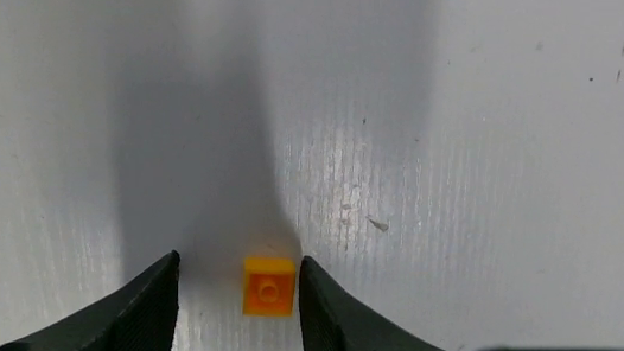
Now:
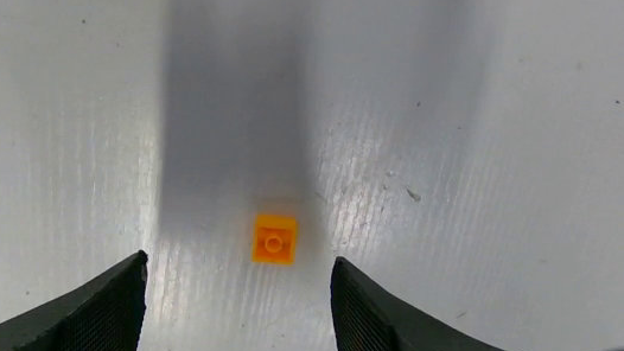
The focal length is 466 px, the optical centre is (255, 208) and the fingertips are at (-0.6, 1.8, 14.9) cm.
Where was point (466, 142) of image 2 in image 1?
[428, 155]
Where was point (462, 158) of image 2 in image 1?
[426, 173]
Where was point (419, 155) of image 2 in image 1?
[376, 179]
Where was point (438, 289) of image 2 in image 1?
[428, 324]
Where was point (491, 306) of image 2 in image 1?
[491, 330]
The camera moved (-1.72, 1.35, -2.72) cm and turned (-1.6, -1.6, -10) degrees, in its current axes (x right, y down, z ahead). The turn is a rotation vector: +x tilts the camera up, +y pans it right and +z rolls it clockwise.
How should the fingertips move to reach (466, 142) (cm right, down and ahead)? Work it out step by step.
In image 1: (428, 155)
Lens distortion: small
Without the rotation = (428, 155) rotated by (1.6, 1.6, 10) degrees = (451, 174)
Shift in y = 174 - 142 = 32 px
Pixels from centre = 174 - 208 = -34 px
Depth = (focal length * move down - pixels from centre * move ahead) / shift = (466 * 1.35 - (-34) * (-2.72)) / 32 = (629.1 - 92.48) / 32 = 536.62 / 32 = 16.8 cm
Right of the camera = (x - centre x) * depth / focal length = (466 - 255) * 16.8 / 466 = 7.6 cm
Down from the camera = (y - centre y) * depth / focal length = (142 - 208) * 16.8 / 466 = -2.4 cm
Offset = (right, down, depth) - fingertips = (7.6, -2.4, 16.8) - (-0.6, 1.8, 14.9) = (8.2, -4.2, 1.9) cm
If I closed now, would that point be between the fingertips? no
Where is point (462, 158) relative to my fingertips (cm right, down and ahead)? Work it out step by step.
In image 1: (426, 173)
Lens distortion: small
Without the rotation = (426, 173) rotated by (1.6, 1.6, 10) degrees = (446, 191)
Shift in y = 191 - 158 = 33 px
Pixels from centre = 191 - 208 = -17 px
Depth = (focal length * move down - pixels from centre * move ahead) / shift = (466 * 1.35 - (-17) * (-2.72)) / 33 = (629.1 - 46.24) / 33 = 582.86 / 33 = 17.7 cm
Right of the camera = (x - centre x) * depth / focal length = (462 - 255) * 17.7 / 466 = 7.9 cm
Down from the camera = (y - centre y) * depth / focal length = (158 - 208) * 17.7 / 466 = -1.9 cm
Offset = (right, down, depth) - fingertips = (7.9, -1.9, 17.7) - (-0.6, 1.8, 14.9) = (8.5, -3.7, 2.8) cm
If I closed now, would that point be between the fingertips? no
